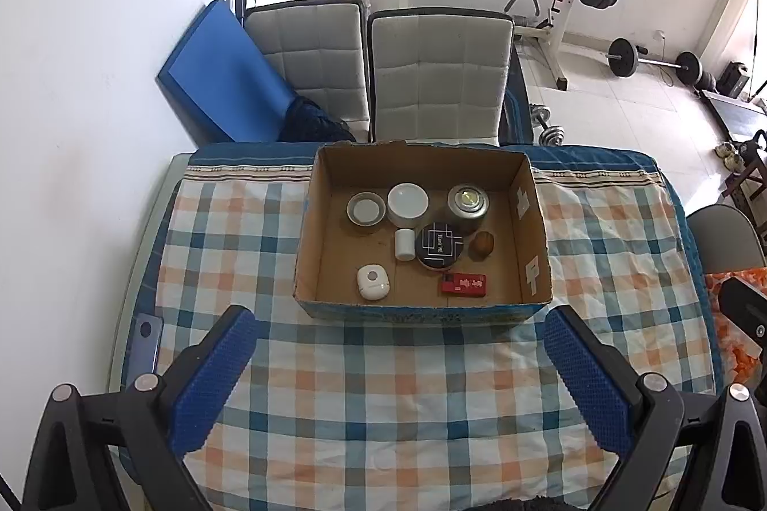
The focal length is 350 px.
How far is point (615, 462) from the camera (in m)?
0.341
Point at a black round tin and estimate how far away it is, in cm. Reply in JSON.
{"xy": [440, 246], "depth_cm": 52.0}
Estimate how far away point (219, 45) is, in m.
0.712
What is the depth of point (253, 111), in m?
0.870
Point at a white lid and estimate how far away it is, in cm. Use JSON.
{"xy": [408, 201], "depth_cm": 54.8}
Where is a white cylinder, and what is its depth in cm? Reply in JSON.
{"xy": [405, 244], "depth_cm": 52.7}
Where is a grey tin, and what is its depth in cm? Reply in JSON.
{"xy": [366, 208], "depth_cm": 55.4}
